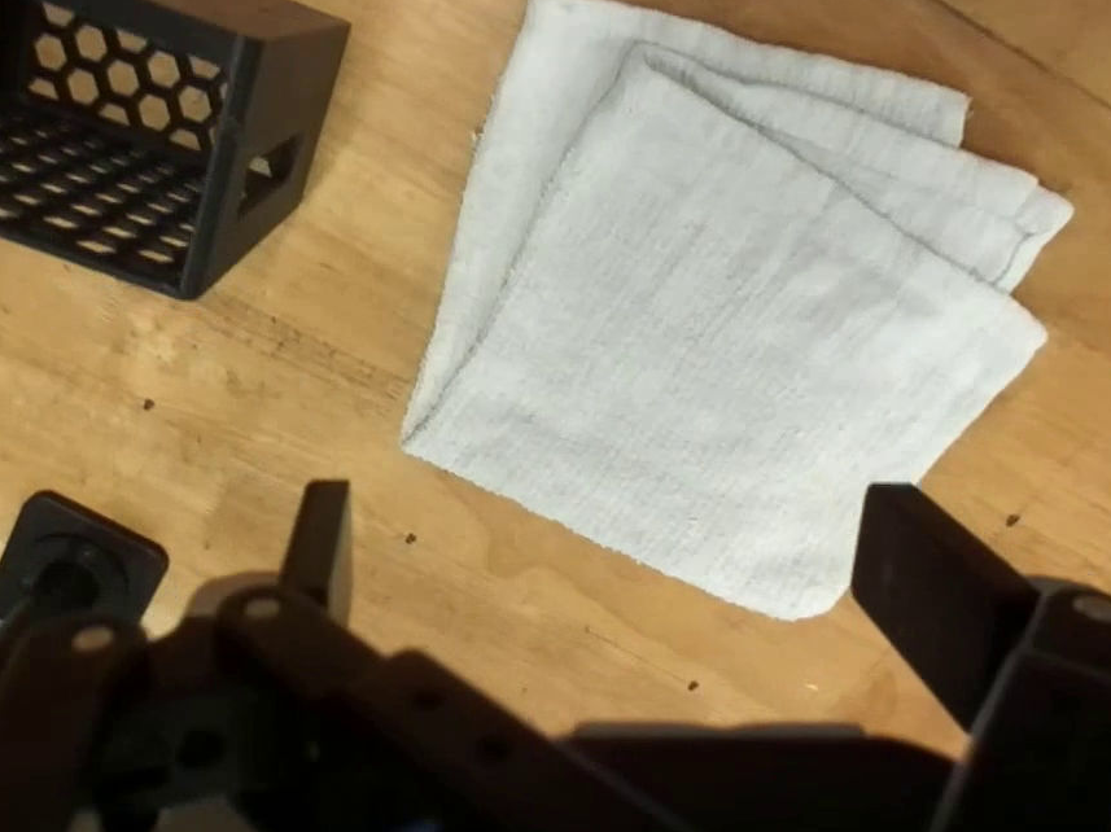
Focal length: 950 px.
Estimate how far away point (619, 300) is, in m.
0.40
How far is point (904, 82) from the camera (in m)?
0.36
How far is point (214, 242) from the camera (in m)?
0.28
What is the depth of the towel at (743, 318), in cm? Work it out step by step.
True span ≈ 23.4 cm
Edge pixels: (456, 236), (999, 391)
Apparent span = √((999 - 456)² + (391 - 236)²) = 565 px
Distance from the camera = focal length × true span / apparent span = 950 × 23.4 / 565 = 39.3 cm
